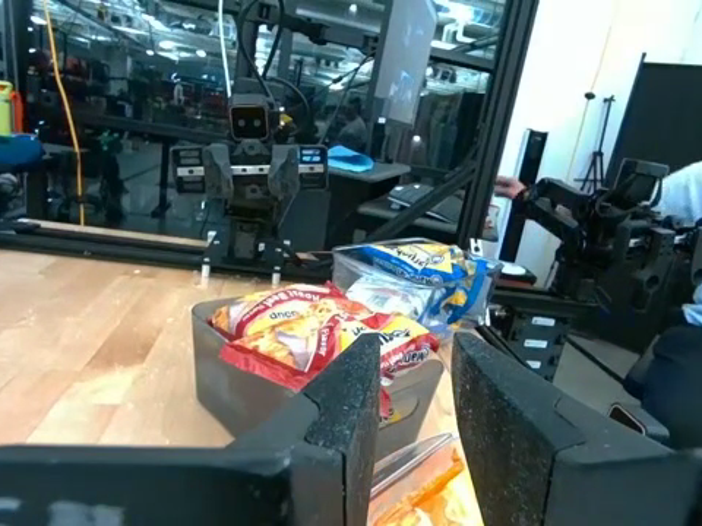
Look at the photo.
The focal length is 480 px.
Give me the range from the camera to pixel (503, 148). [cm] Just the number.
74.2
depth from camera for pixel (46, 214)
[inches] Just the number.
78.7
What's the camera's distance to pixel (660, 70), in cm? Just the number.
274.5
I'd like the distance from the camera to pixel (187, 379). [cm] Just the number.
45.5
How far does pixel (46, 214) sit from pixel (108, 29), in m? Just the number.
1.786
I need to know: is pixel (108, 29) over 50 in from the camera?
Yes.
